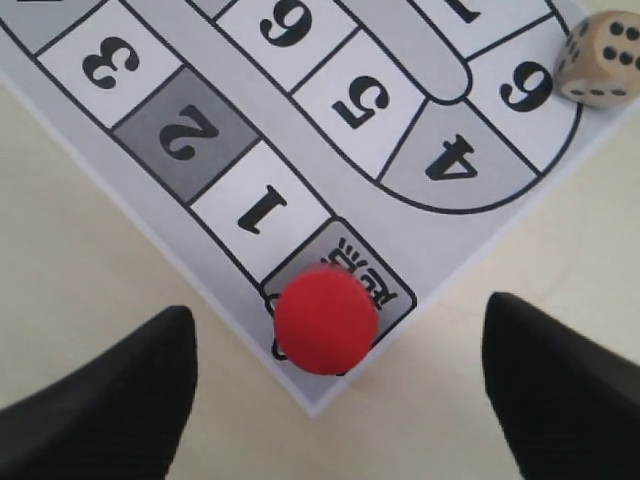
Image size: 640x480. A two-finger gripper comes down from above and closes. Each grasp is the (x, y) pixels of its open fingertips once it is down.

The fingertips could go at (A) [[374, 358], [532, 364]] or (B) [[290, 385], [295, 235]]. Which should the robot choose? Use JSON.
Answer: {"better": "B", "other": "finger_hits_object"}

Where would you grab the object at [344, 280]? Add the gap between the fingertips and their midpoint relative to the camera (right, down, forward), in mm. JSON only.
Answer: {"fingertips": [[253, 316], [397, 301]], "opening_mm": 56, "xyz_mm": [2, 34, 191]}

